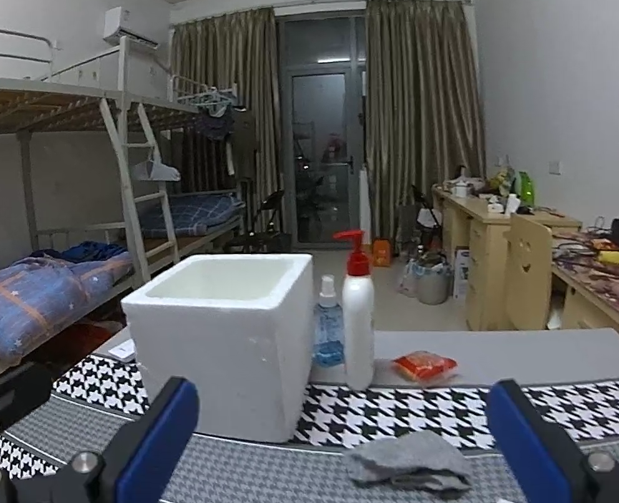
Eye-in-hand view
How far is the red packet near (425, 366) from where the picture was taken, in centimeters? 46.5 centimeters, roughly.
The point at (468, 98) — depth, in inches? It's roughly 136.5 inches from the lens.
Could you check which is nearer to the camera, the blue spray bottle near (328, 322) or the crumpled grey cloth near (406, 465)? Looks like the crumpled grey cloth.
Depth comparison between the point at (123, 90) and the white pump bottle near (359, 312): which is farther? The point at (123, 90) is the more distant one.
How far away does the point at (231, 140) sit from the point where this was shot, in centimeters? Roughly 352.3 centimeters from the viewpoint.
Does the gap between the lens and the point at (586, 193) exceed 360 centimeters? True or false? False
